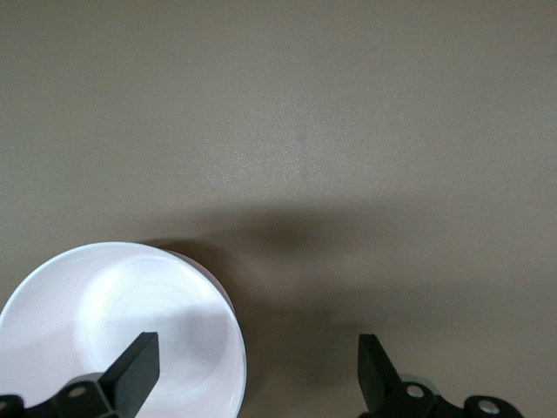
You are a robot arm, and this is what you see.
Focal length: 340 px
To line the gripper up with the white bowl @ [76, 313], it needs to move 0.110 meters left.
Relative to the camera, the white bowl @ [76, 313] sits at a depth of 0.196 meters.
